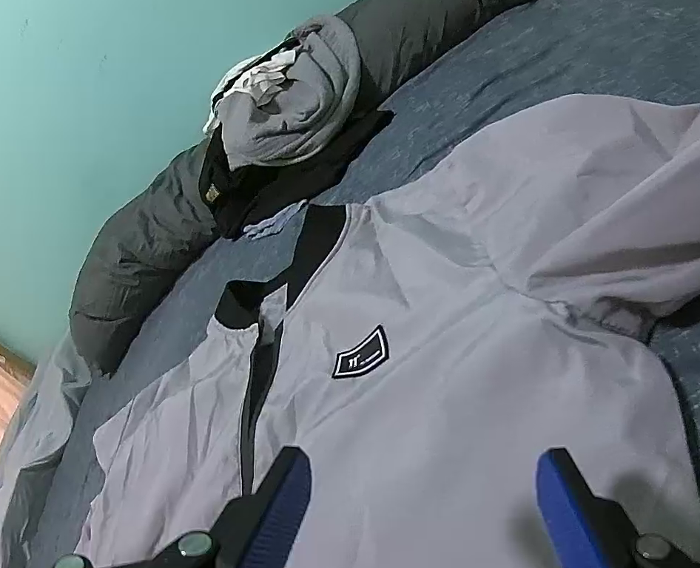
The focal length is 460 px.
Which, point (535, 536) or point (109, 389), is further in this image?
point (109, 389)

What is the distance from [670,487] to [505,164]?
22.1 cm

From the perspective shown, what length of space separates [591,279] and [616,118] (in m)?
0.11

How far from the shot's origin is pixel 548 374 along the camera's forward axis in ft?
0.54

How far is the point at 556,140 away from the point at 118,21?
46.64 inches

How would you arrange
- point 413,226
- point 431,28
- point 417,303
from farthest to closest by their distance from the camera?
point 431,28, point 413,226, point 417,303

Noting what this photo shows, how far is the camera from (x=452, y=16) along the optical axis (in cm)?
64.6

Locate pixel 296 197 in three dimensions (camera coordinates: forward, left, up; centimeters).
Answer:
(67.6, 8.3, 13.0)

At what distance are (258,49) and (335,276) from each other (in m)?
0.88

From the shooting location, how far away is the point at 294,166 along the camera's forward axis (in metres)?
0.72

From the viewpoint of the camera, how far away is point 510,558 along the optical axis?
13.7cm

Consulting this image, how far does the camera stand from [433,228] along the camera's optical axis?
0.30 metres

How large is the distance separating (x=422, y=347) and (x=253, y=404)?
16.9 cm

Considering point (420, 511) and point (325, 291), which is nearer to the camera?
point (420, 511)

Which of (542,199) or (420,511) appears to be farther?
(542,199)

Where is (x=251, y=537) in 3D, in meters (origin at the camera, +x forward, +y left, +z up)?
(0.078, 0.021, -0.049)

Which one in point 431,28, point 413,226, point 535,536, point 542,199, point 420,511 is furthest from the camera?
point 431,28

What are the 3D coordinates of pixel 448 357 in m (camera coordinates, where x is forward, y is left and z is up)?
(0.210, -0.047, -0.035)

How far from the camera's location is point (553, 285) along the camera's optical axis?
17.6 cm

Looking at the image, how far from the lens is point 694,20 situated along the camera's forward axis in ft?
0.89

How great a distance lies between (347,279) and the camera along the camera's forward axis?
1.102 ft

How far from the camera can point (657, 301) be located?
14.4 cm

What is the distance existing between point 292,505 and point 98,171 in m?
1.38
